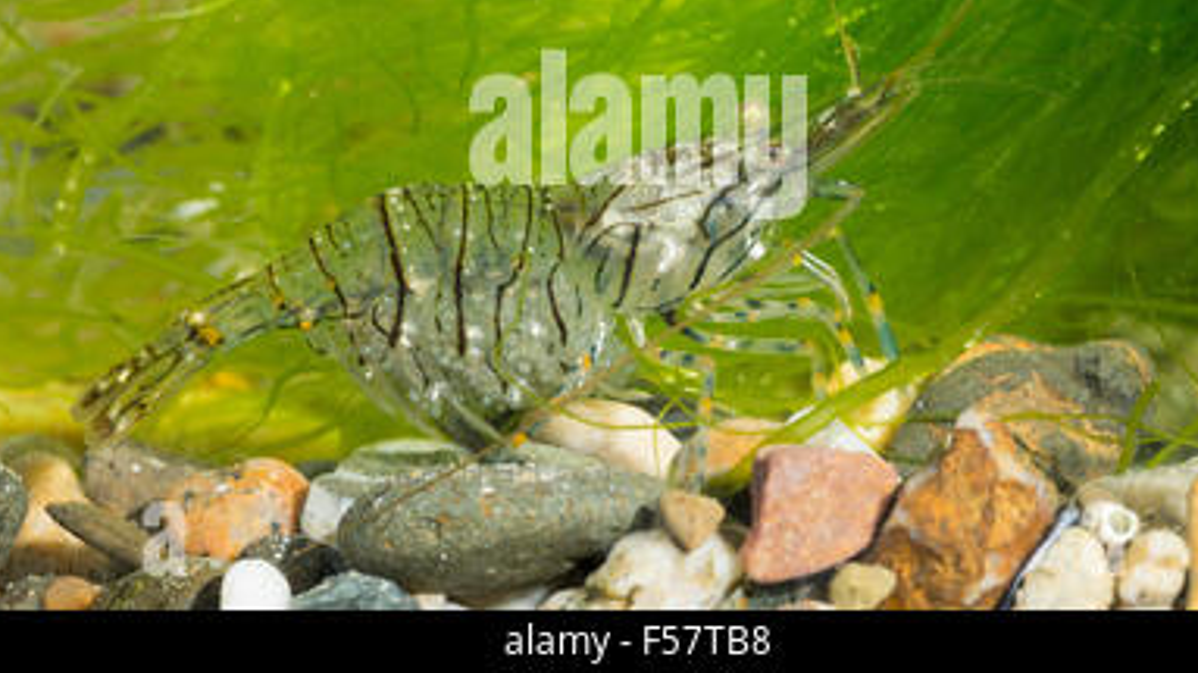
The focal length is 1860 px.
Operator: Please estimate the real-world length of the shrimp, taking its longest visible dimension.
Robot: 1.9 inches
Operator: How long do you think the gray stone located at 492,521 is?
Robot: 0.7 inches
